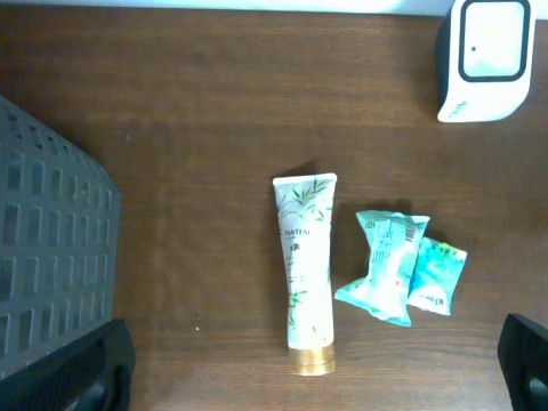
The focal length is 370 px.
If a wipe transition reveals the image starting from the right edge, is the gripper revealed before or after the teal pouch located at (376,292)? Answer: after
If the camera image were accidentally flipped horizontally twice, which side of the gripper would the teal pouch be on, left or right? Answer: right
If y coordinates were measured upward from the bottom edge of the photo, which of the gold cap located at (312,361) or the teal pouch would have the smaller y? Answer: the gold cap
